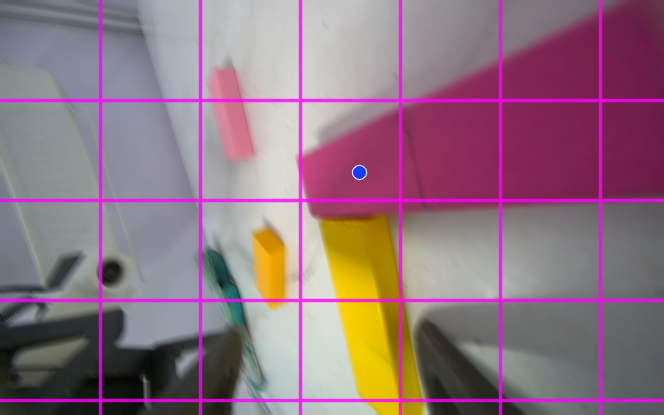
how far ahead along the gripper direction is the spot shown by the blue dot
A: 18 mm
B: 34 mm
A
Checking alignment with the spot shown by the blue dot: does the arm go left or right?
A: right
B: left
A
